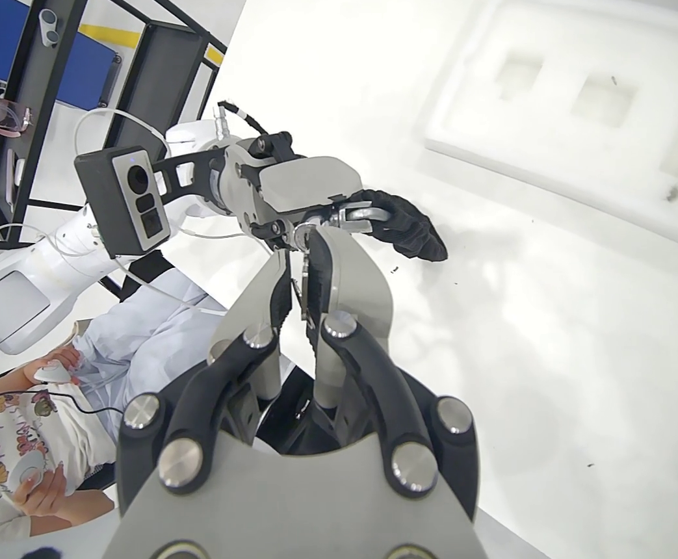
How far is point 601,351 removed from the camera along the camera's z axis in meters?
0.359

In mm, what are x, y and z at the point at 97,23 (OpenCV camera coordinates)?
(-1669, -1769, 1740)

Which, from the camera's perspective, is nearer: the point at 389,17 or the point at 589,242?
the point at 589,242

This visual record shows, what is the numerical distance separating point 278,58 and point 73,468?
3.147 ft

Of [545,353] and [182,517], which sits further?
[545,353]

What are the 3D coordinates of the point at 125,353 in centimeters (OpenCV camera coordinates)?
(-53.2, 18.8, 72.6)

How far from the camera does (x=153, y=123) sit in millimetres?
959

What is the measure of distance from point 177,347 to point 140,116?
2.874 ft

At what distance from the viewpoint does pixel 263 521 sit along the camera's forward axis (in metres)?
0.052

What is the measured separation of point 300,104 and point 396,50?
0.169 m

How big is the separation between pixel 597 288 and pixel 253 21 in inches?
27.15

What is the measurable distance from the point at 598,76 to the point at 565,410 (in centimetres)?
37.1

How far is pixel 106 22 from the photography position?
5.590 feet

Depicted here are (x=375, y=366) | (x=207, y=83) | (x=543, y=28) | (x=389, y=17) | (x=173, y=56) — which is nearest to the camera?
(x=375, y=366)

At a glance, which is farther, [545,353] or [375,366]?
[545,353]

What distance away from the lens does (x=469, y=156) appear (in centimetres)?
37.4

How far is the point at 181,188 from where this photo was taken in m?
0.252

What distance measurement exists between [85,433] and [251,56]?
2.902 ft

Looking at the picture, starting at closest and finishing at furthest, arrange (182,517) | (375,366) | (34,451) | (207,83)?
(182,517), (375,366), (34,451), (207,83)

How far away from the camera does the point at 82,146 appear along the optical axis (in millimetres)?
1782

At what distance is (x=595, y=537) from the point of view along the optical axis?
0.364 m

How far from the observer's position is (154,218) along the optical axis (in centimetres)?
20.0

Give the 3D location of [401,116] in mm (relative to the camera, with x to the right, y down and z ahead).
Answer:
(87, -231, 430)
